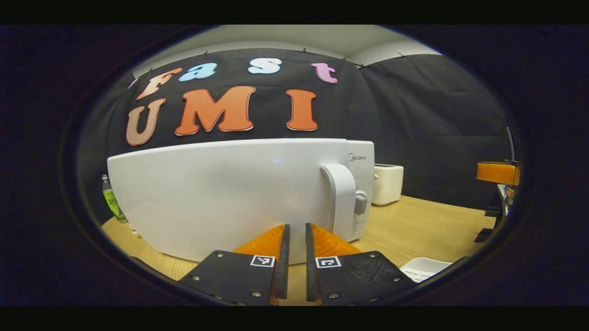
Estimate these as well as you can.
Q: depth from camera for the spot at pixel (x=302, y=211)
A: 17.1 centimetres
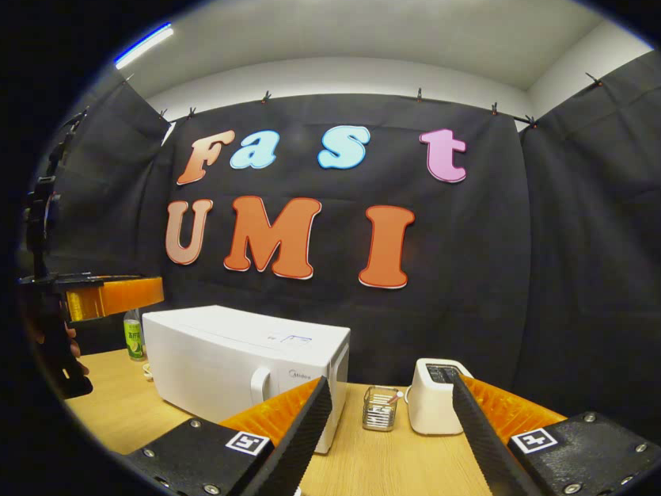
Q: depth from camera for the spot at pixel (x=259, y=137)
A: 101.7 centimetres
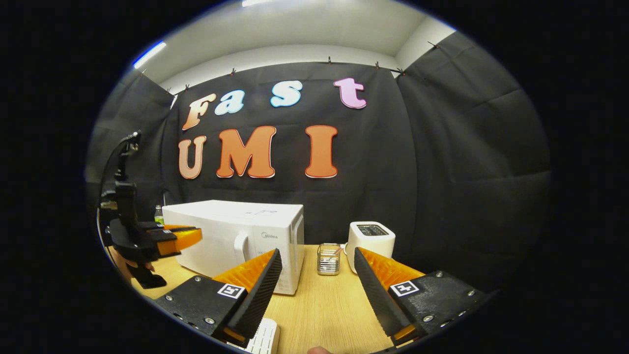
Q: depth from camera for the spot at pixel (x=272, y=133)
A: 78.5 centimetres
